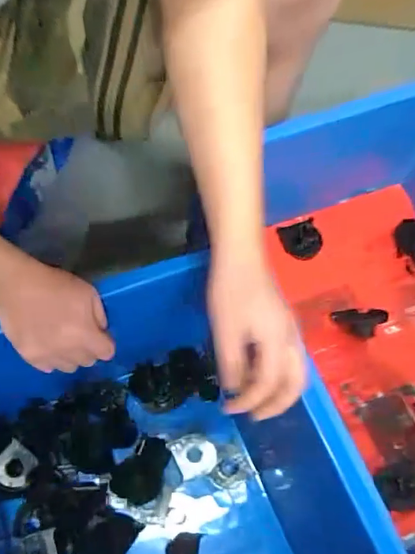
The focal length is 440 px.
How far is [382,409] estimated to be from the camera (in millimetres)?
643

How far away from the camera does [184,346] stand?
71.2 centimetres

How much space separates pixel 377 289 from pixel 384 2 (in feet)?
2.06

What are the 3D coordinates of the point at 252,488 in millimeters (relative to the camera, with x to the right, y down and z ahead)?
(67, 317, 626)

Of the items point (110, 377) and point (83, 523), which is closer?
point (83, 523)

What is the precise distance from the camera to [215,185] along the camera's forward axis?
375 millimetres

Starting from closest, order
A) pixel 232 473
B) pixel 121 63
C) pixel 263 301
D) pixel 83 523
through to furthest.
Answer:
pixel 263 301 < pixel 121 63 < pixel 83 523 < pixel 232 473

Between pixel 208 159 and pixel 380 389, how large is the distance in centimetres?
45.6

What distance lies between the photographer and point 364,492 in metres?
0.39

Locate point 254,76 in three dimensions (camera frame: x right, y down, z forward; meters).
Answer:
(0.032, -0.143, 0.367)

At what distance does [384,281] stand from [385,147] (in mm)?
212

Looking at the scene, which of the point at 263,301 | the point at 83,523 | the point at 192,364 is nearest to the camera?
the point at 263,301

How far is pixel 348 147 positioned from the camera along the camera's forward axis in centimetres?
81.2

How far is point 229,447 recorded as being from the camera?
0.65 meters

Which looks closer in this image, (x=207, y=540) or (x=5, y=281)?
(x=5, y=281)

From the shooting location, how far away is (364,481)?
1.297 feet

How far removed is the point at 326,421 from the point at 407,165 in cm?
49.7

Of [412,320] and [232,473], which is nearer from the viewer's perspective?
[232,473]

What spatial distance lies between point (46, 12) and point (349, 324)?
52.4 cm

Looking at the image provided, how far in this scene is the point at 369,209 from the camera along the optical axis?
78.5 cm

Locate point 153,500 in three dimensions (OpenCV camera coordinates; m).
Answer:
(-0.077, 0.324, 0.592)

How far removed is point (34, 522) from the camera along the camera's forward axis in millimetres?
548

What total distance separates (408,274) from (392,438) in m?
0.26
